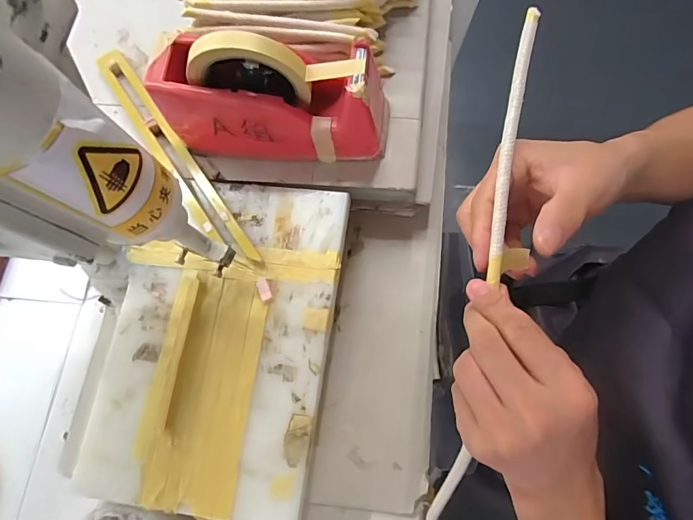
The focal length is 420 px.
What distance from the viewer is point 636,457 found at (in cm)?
26.4

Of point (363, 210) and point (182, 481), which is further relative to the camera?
point (363, 210)

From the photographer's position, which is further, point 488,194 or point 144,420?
point 144,420

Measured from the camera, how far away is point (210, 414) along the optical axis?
372mm

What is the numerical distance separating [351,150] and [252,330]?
0.193 m

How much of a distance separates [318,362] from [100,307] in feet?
0.884

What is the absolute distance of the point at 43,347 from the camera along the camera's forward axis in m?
0.480

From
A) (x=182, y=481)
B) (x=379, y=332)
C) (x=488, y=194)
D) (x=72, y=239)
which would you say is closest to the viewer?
(x=72, y=239)

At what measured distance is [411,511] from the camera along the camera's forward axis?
0.378 metres

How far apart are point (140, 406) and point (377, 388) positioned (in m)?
0.215

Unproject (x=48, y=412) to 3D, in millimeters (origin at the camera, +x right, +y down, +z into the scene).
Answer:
(-306, 158, 458)

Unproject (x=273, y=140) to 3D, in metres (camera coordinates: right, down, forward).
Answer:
(-0.067, -0.112, 0.398)

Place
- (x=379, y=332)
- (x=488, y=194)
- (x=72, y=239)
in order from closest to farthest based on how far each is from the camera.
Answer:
(x=72, y=239)
(x=488, y=194)
(x=379, y=332)

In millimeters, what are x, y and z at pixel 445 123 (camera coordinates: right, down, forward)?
(119, -162, 487)

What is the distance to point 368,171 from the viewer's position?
0.418 m

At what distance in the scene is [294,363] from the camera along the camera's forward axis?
376 millimetres

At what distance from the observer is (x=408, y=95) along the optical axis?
43.6cm

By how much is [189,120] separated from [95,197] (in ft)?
0.649

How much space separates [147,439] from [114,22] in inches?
18.39

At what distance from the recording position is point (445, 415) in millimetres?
537

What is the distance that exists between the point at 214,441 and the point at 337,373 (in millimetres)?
126

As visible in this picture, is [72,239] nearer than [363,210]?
Yes

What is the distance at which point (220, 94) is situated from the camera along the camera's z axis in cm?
36.0
